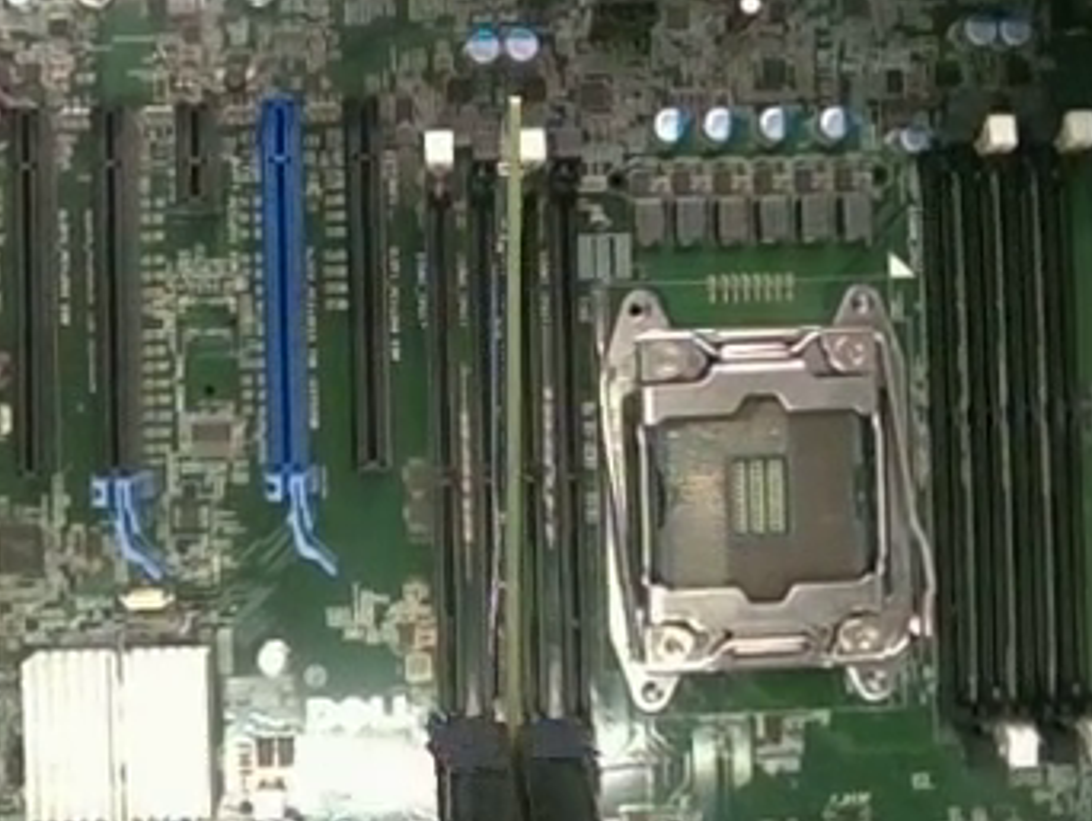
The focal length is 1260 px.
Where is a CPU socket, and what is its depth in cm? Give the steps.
Location: (767, 547)
Endpoints: (758, 329), (770, 667)
Size in pixels = √((770 - 758)² + (667 - 329)²) = 338 px
True size ≈ 8.3 cm
Depth = focal length × true size / size in pixels = 1260 × 8.3 / 338 = 30.9 cm
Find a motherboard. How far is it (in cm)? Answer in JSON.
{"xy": [365, 340], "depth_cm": 31.2}
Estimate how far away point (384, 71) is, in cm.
31.5
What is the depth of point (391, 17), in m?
0.316
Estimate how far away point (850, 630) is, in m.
0.309
